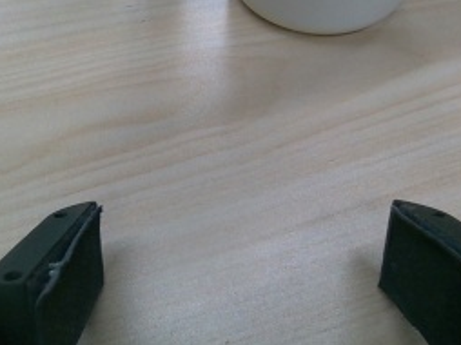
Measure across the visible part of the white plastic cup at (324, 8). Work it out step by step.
Physical span ~ 5.4 cm
Endpoints: (251, 8), (396, 8)
Apparent span = 396 - 251 = 145 px
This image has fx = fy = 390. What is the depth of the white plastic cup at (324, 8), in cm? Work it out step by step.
Distance from the camera = focal length * physical span / apparent span = 390 * 5.4 / 145 = 14.5 cm
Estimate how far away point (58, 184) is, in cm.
11.9
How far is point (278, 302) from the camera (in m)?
0.102
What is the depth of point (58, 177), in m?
0.120
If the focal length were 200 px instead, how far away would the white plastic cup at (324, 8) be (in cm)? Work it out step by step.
Distance from the camera = focal length * physical span / apparent span = 200 * 5.4 / 145 = 7.4 cm
